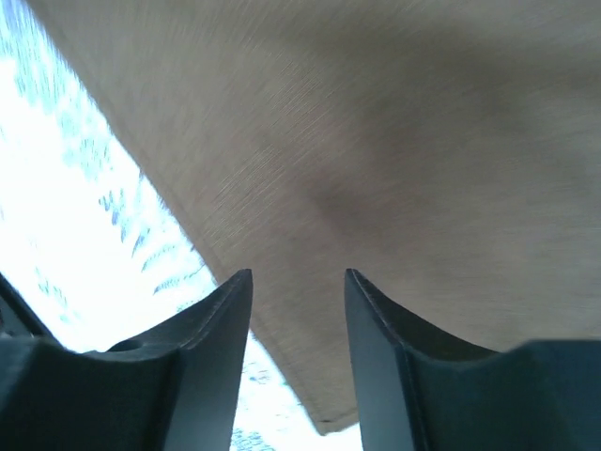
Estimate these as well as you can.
1. the depth at the point at (416, 233)?
7.3 in.
2. how far away is the point at (409, 261) from the camera in this shot
7.5 in.
3. Give me the depth of the point at (343, 158).
7.5 in.
4. depth of the point at (109, 253)
10.7 in.
5. Next, the distance between the point at (109, 253) and the point at (426, 407).
10.7 in.
6. Where along the depth axis is the point at (166, 177), counting from the camera?
9.2 in.
7. Tell me the distance from the viewpoint to the point at (5, 124).
11.0 in.
8. The point at (426, 407) — depth?
2.2 in.
